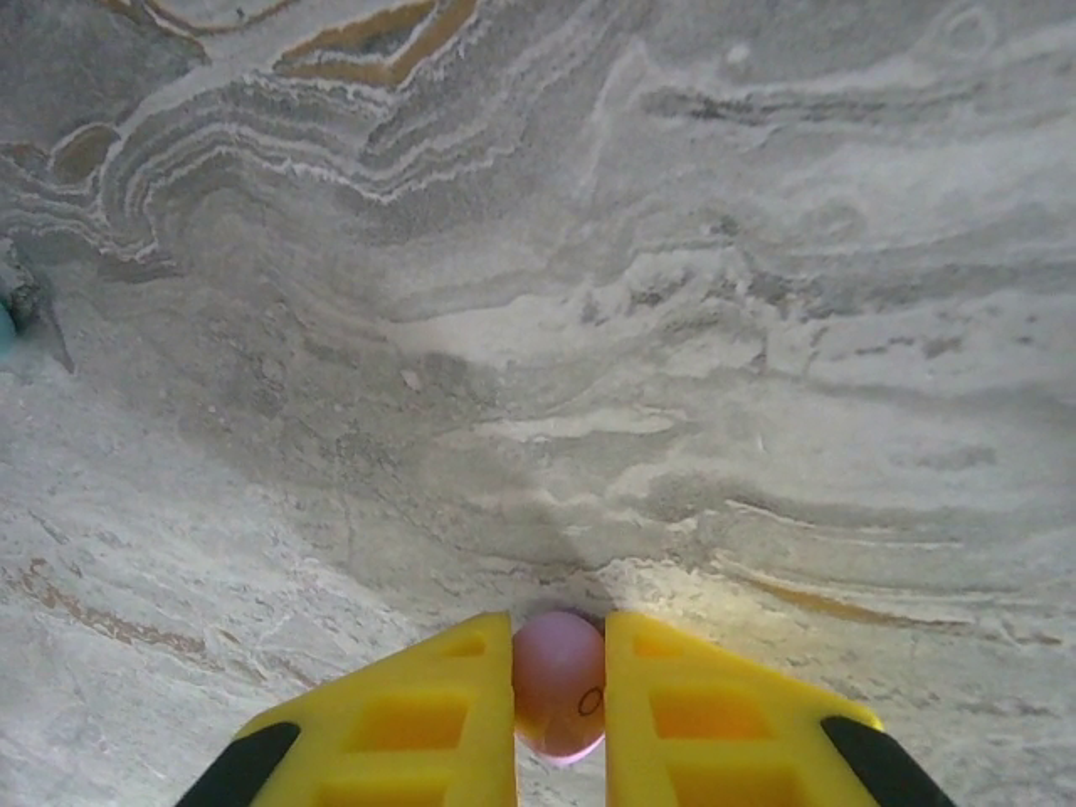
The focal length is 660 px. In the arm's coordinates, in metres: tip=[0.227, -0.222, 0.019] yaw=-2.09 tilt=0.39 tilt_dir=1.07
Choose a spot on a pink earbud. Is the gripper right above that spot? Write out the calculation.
Pink earbud: pixel (557, 690)
Where the gripper would land: (555, 652)
Gap right in the picture ≈ 0.003 m
Gap up in the picture ≈ 0.001 m
Picture right, in the arm's axes = (cos(yaw), sin(yaw)) = (cos(-2.09), sin(-2.09)) = (-0.496, -0.868)
Picture up, in the arm's axes = (-sin(yaw), cos(yaw)) = (0.868, -0.496)
Move = gap right × picture right + gap up × picture up = 0.003 × (-0.496, -0.868) + 0.001 × (0.868, -0.496) = (-0.001, -0.003) m
New position = tip + move = (0.227, -0.222) + (-0.001, -0.003) = (0.226, -0.225) m
Distance to move = √((-0.001)² + (-0.003)²) = 0.003 m
Lined up (within 0.02 m)? 0.003 < 0.02, so yes
